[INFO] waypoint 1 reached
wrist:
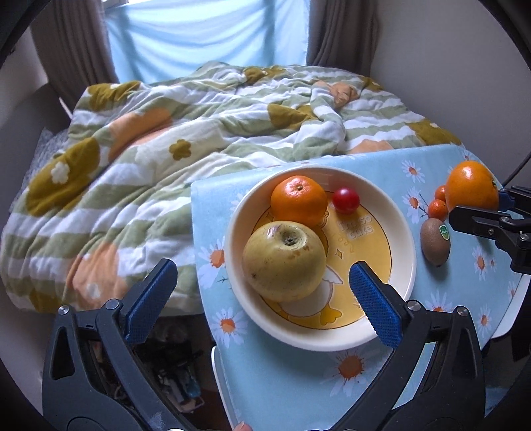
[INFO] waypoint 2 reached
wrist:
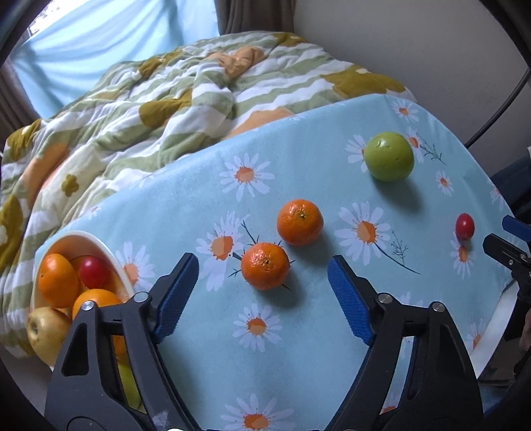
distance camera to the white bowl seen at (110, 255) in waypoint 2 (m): 0.129
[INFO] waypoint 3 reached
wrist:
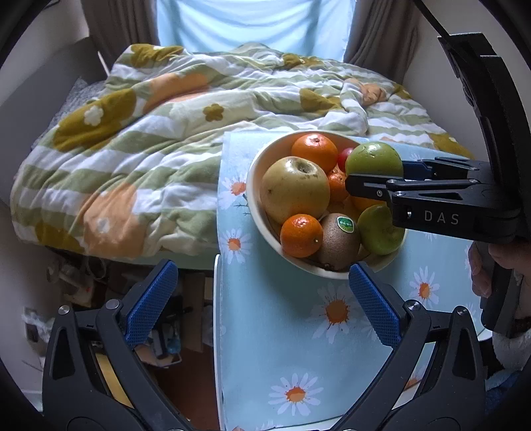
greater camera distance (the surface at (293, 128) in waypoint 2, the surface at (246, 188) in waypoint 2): surface at (293, 128) in waypoint 2
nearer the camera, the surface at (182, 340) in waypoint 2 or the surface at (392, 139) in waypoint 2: surface at (182, 340) in waypoint 2
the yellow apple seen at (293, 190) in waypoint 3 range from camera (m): 0.179
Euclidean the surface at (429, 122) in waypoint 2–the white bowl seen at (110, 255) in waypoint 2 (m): 0.456
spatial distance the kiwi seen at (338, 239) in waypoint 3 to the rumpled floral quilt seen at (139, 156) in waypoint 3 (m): 0.577
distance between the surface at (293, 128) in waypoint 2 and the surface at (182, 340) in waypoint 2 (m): 0.252
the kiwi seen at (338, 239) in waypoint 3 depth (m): 0.173
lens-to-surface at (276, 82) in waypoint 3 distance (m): 0.679
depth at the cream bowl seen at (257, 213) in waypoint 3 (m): 0.197
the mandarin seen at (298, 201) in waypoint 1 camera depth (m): 0.193
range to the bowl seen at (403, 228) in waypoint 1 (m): 0.191
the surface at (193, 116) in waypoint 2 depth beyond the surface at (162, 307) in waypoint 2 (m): 0.335
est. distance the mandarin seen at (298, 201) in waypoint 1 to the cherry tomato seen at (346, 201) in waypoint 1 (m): 0.065
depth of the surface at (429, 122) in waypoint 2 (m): 0.239
